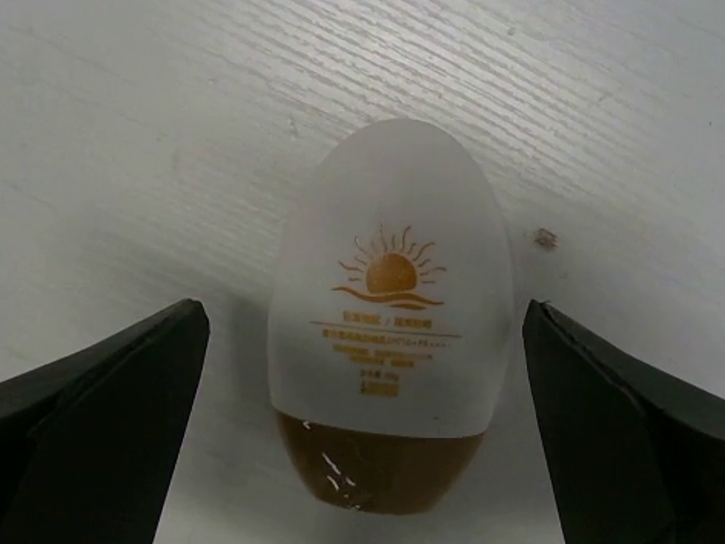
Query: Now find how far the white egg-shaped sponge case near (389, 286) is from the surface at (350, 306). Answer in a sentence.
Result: In the real scene, the surface at (350, 306) and the white egg-shaped sponge case near (389, 286) are separated by 1.1cm, point to point.
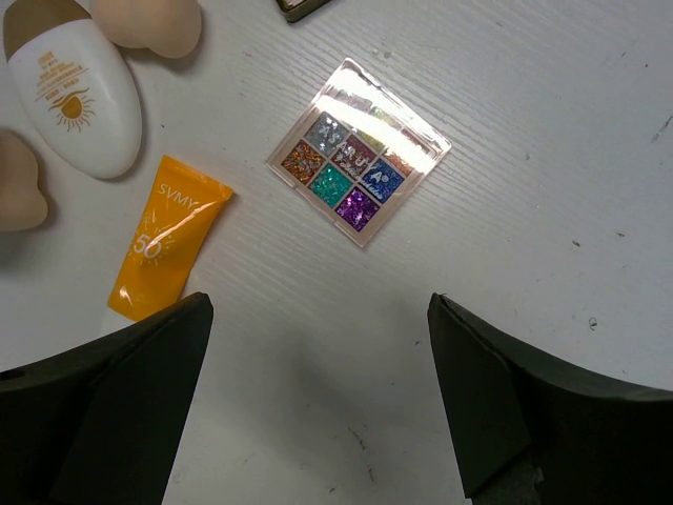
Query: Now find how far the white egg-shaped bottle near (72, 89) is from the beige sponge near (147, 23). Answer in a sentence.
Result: In the real scene, the beige sponge near (147, 23) and the white egg-shaped bottle near (72, 89) are separated by 5.6cm, point to point.
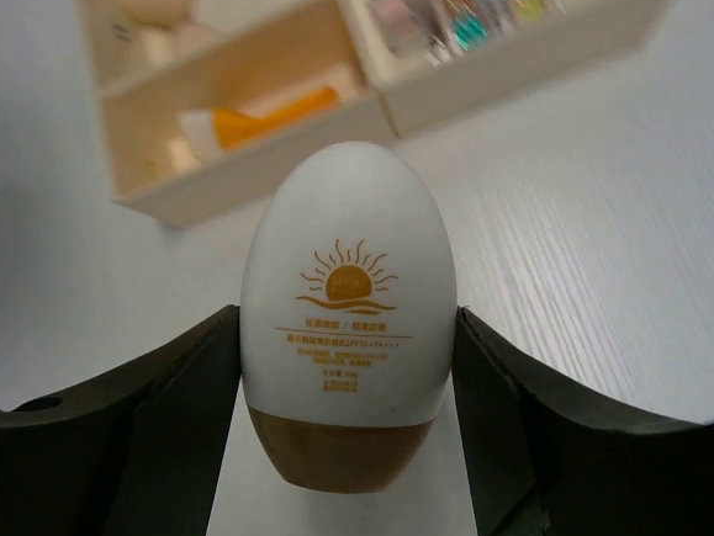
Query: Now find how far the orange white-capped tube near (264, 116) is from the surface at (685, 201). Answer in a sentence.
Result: In the real scene, the surface at (685, 201) and the orange white-capped tube near (264, 116) are separated by 26.2cm, point to point.
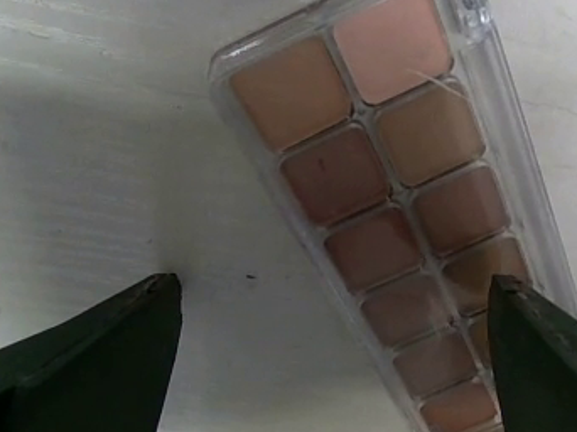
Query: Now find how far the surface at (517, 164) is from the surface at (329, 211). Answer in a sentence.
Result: In the real scene, the surface at (329, 211) and the surface at (517, 164) are separated by 4.3cm, point to point.
